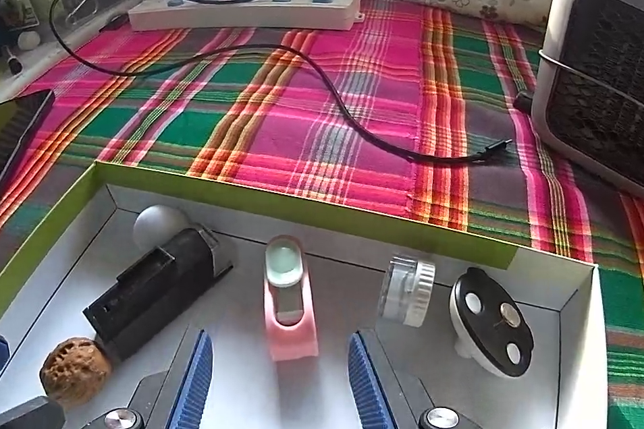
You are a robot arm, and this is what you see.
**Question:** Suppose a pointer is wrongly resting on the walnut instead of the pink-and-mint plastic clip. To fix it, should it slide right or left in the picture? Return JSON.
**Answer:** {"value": "right"}

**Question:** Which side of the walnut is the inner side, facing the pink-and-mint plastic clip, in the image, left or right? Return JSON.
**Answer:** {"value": "right"}

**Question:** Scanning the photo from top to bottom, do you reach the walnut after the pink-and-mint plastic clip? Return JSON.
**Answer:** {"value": "yes"}

